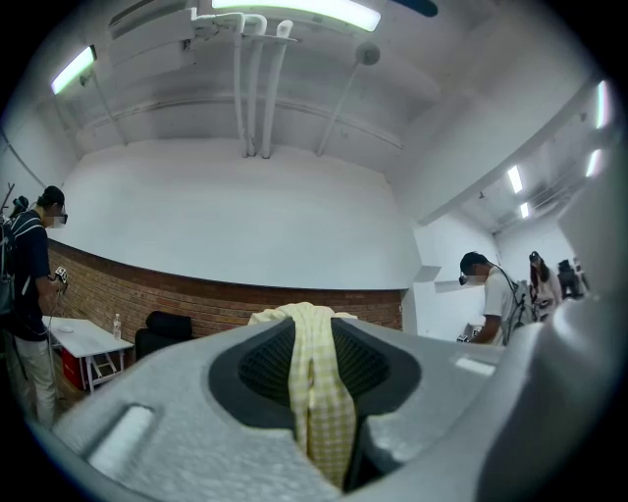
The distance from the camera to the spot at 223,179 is 1.26m.
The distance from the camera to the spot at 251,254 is 1.11m.
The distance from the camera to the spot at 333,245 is 1.33m.
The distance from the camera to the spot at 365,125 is 1.44m.
